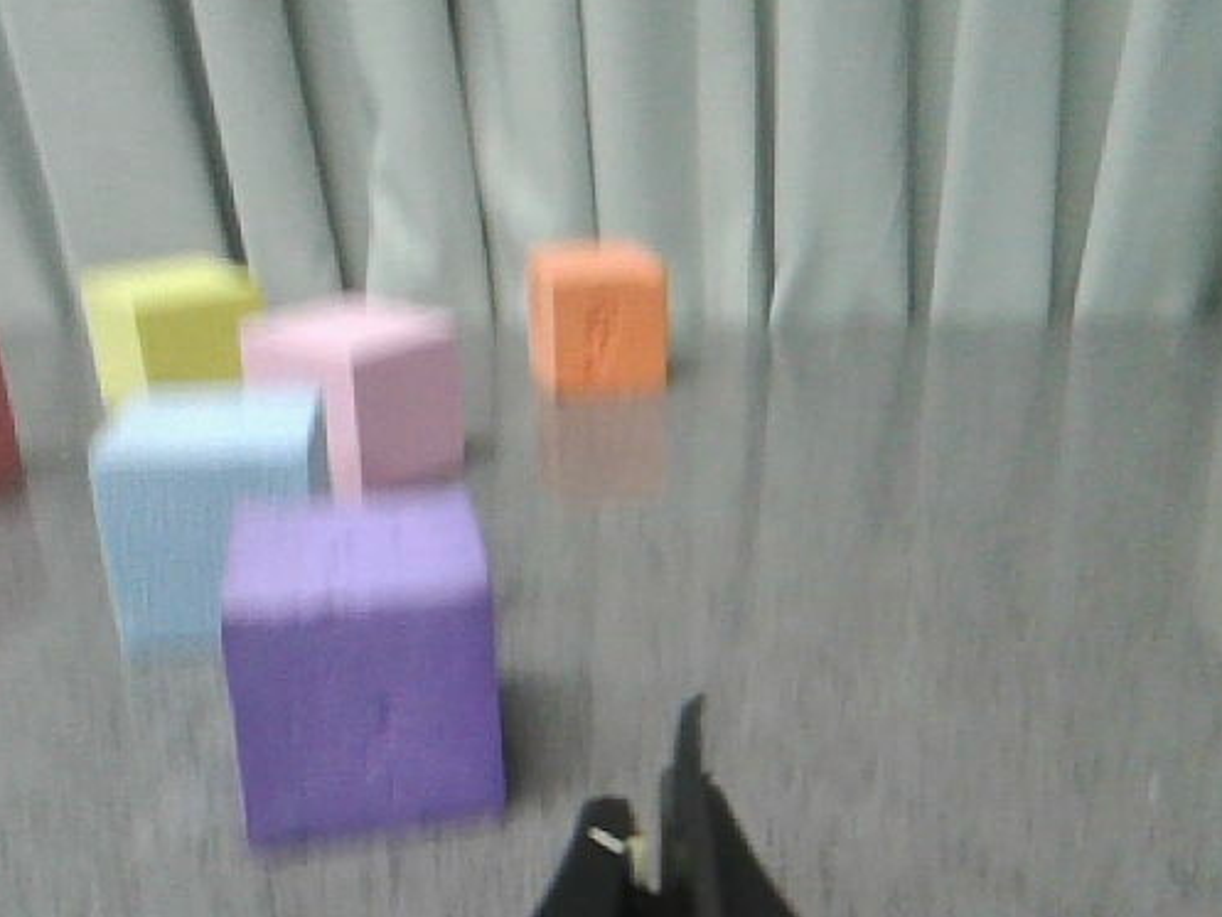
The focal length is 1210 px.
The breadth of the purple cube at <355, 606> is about 0.06 metres.
